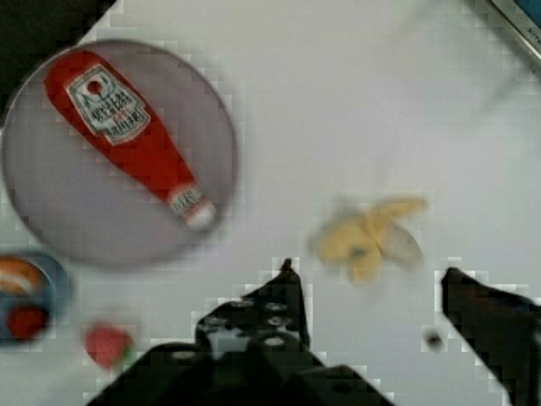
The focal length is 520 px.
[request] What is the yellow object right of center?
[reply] a peeled banana
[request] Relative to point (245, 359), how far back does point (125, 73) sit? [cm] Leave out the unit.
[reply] 45.2
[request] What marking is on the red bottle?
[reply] a pale label with dark lettering
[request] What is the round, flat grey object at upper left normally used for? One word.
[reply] serving
